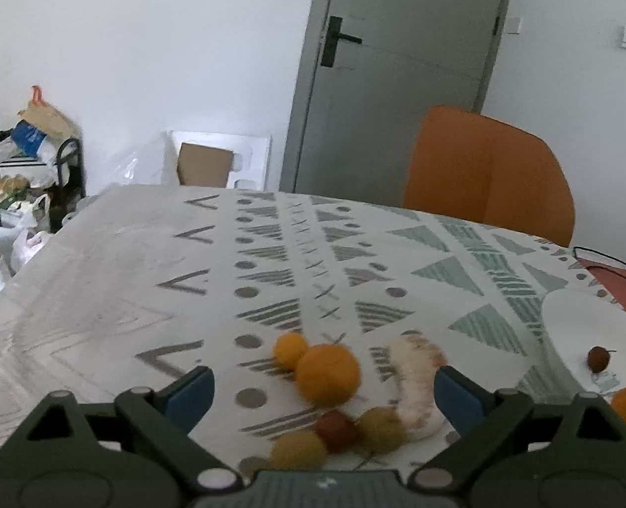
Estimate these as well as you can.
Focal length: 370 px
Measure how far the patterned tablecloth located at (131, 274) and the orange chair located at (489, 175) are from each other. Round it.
~0.77 meters.
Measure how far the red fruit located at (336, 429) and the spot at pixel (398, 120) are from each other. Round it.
~1.63 meters.
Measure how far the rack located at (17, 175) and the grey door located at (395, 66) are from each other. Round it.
~1.82 meters.
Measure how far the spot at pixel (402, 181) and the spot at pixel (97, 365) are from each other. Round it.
~1.69 meters.
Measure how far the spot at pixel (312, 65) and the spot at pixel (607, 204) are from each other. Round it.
~1.25 meters.
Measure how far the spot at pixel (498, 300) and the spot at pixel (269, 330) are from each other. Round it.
~0.24 meters.
